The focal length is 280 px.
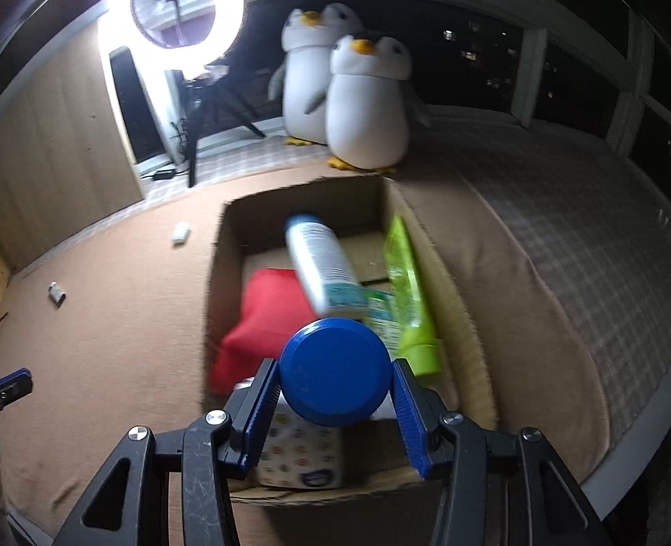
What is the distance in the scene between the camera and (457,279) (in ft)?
0.862

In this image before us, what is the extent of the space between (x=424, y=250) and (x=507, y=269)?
5.15 inches

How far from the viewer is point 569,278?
0.845 feet

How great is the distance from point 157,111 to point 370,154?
43.3cm

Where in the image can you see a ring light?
(187, 17)

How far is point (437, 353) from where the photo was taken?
158 mm

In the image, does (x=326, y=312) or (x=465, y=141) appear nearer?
(x=326, y=312)

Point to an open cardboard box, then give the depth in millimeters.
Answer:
(218, 270), 218 millimeters

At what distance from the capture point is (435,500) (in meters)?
0.140

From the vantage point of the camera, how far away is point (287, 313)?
0.189 metres

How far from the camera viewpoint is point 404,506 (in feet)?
0.463

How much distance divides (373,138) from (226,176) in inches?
10.12

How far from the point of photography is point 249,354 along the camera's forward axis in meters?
0.167

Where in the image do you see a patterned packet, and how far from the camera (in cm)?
(300,452), 13.2 cm

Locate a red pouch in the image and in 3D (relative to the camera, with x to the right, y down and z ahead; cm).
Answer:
(261, 323), at (-5.1, 3.4, 18.0)

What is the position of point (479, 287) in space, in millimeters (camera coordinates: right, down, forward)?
(147, 12, 255)

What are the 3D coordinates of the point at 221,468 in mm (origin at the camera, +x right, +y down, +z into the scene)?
(-32, 53, 57)

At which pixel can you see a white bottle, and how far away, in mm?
(321, 262), 212 mm

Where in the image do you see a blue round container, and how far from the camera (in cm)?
(334,372), 10.5 cm

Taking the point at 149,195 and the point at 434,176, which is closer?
the point at 434,176

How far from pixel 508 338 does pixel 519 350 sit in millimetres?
17

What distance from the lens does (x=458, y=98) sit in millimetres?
573

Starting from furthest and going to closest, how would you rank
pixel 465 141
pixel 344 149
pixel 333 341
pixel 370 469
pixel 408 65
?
1. pixel 465 141
2. pixel 344 149
3. pixel 408 65
4. pixel 370 469
5. pixel 333 341
